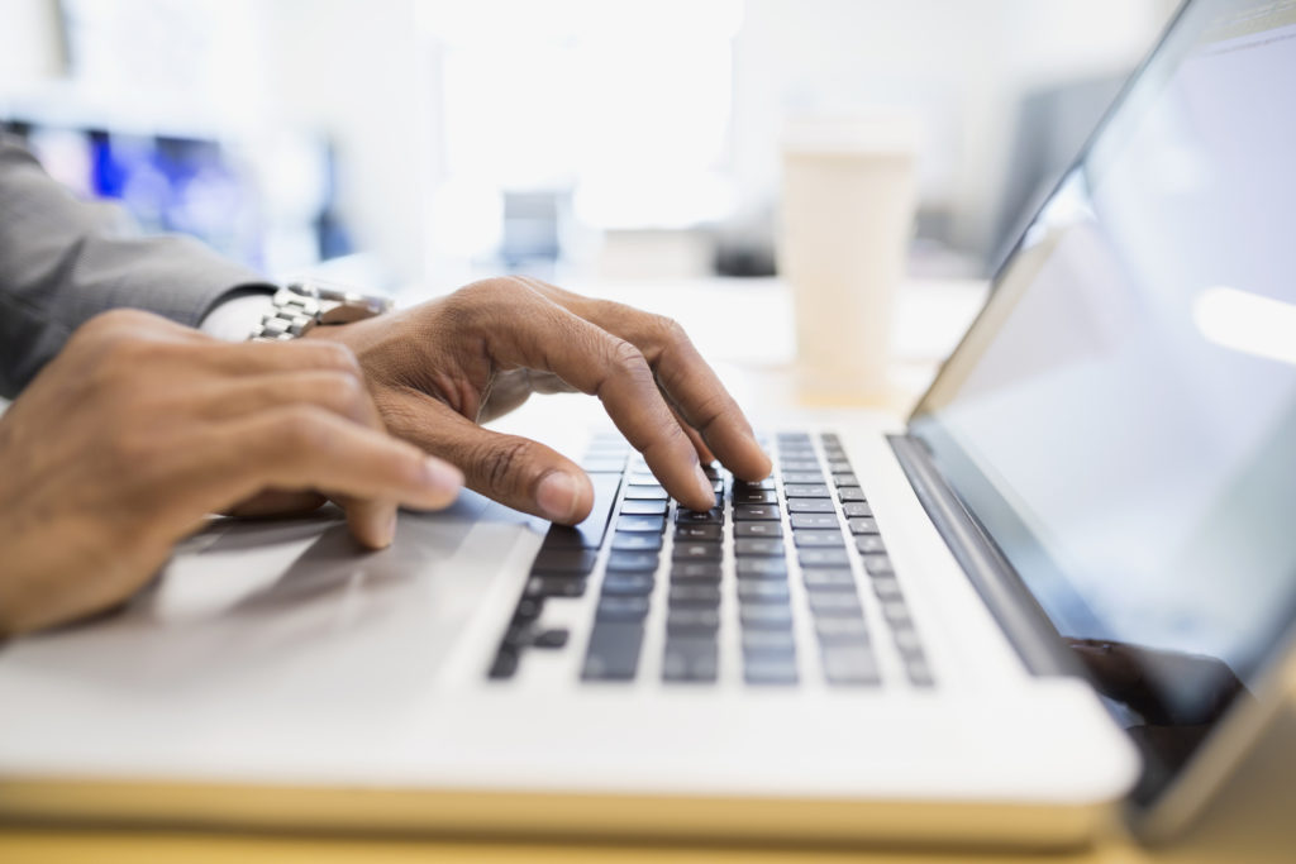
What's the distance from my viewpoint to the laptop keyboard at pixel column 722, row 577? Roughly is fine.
274 mm or so.
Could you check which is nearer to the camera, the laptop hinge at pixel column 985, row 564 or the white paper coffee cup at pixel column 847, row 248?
The laptop hinge.
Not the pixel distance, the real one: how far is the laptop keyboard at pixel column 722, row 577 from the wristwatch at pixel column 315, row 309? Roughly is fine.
My estimate is 224 mm.
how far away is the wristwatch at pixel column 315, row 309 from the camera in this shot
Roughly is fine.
Roughly 415 mm.
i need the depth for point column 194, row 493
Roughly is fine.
245 mm from the camera.
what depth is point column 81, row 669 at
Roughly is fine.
Roughly 235 mm.
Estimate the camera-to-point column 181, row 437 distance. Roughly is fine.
The depth is 246 mm.
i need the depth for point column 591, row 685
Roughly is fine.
It's 227 mm away.
